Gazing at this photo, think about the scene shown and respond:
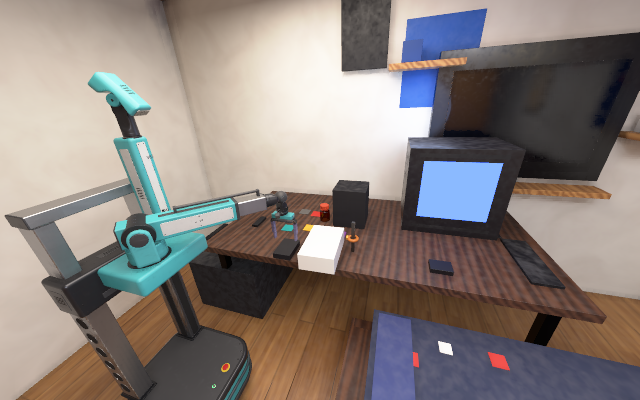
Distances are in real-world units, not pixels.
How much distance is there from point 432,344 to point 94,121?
107.18 inches

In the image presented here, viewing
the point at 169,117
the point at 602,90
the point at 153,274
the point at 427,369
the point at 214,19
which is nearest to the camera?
the point at 153,274

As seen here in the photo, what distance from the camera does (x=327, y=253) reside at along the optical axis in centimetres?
133.1

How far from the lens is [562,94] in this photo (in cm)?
150.4

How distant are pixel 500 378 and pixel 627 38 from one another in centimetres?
203.5

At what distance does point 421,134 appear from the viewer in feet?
6.32

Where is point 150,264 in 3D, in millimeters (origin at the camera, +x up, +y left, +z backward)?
(-264, 695, -932)

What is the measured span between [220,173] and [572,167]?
322.2cm

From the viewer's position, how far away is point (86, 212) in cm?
172.6

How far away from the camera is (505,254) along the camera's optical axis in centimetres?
142.1

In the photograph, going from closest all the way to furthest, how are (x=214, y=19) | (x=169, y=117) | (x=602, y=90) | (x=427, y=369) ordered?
(x=427, y=369) → (x=602, y=90) → (x=214, y=19) → (x=169, y=117)

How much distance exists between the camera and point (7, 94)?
1331mm

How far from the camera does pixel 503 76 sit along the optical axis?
155.6 cm

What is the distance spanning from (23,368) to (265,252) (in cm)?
173.1

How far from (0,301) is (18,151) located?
91.2cm

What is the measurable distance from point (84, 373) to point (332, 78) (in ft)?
9.45

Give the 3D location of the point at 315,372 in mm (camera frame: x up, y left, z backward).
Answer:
(-1160, 30, -1529)

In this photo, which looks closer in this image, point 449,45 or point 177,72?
point 449,45

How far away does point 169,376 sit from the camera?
1296 millimetres

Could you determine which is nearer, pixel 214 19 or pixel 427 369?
pixel 427 369

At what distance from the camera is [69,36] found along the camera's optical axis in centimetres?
155.9

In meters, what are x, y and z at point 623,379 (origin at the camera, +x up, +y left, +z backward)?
(-0.798, -1.350, -1.011)
